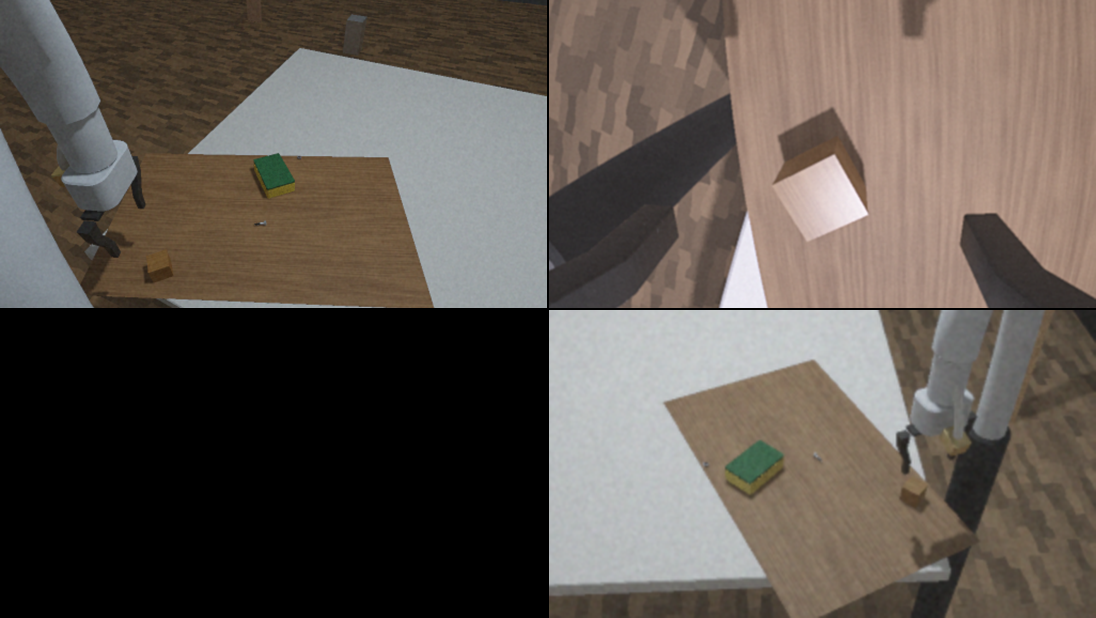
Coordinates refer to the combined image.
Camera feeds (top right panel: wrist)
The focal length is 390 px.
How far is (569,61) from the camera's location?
101.7 cm

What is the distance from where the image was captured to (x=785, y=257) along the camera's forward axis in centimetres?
23.5

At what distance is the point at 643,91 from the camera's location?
1.025 meters

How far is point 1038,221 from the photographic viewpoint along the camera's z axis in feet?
0.708

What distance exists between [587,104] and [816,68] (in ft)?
3.677

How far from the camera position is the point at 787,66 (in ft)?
0.658

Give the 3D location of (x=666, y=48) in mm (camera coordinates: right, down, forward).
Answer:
(-427, -278, 983)

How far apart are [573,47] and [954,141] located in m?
1.193

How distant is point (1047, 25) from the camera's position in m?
0.181

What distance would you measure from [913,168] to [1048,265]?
12.1 centimetres

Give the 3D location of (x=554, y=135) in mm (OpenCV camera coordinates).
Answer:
(-889, -50, 1096)

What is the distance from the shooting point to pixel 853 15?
0.190 m

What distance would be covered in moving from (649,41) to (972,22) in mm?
999

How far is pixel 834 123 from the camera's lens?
208 mm
